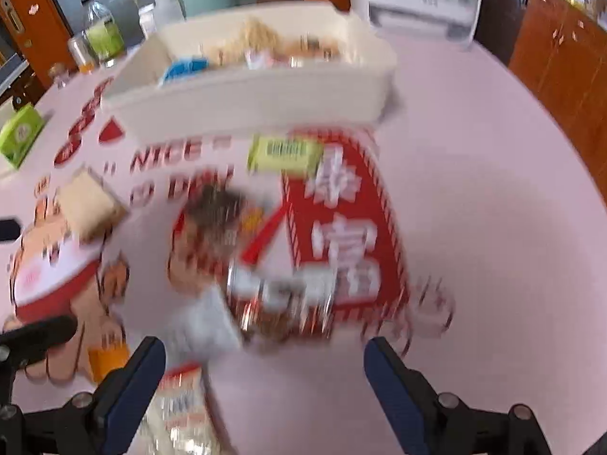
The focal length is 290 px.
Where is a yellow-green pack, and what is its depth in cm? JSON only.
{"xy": [285, 153], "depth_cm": 26.5}
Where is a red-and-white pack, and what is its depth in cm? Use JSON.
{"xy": [283, 299], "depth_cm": 20.5}
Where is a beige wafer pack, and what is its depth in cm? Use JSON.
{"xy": [90, 204], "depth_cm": 27.8}
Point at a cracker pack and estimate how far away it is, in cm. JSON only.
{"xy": [180, 423], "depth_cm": 17.5}
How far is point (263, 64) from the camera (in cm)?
27.9
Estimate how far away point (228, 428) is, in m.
0.185
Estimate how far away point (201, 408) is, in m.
0.180
